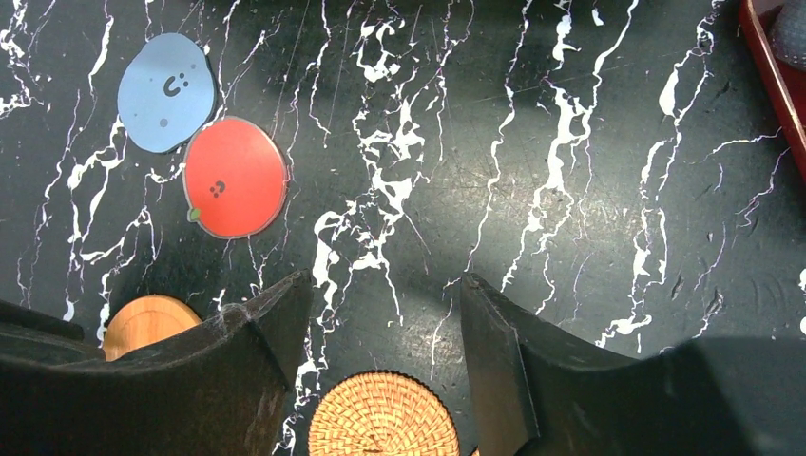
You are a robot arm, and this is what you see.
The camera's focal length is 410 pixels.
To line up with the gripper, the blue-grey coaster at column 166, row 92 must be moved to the right in this image.
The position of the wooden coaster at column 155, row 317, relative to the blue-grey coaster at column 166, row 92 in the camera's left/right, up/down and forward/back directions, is 0.1 in to the left, 6.6 in down and 0.3 in back.
